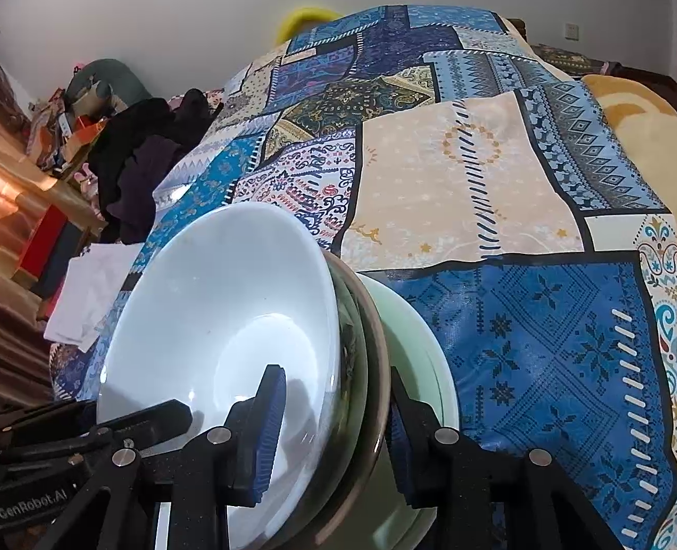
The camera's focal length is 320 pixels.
Q: Which sits further from the lens, pixel (x=316, y=190) or pixel (x=371, y=94)?
A: pixel (x=371, y=94)
Q: which one closer to camera, pixel (x=191, y=304) or pixel (x=184, y=80)?
A: pixel (x=191, y=304)
Q: Distance between pixel (x=419, y=209) and pixel (x=257, y=546) please
(Unit: centimeters) Digits only.
A: 22.1
